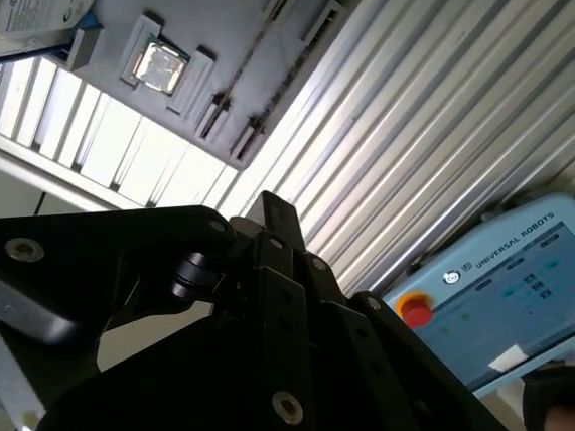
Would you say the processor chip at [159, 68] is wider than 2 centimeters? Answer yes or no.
Yes.

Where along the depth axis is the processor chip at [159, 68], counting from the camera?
Approx. 32.1 centimeters.

